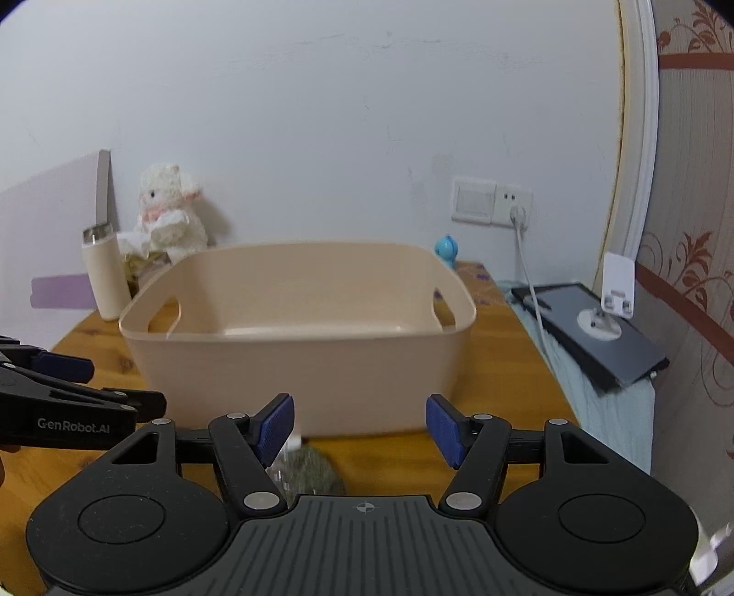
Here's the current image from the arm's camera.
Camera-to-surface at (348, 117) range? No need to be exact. I'd estimate 56 centimeters.
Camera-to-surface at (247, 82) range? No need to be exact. I'd estimate 52 centimeters.
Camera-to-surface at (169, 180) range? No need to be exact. I'd estimate 53 centimeters.
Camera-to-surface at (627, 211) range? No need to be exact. I'd estimate 58 centimeters.
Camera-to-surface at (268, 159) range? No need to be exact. I'd estimate 60 centimeters.
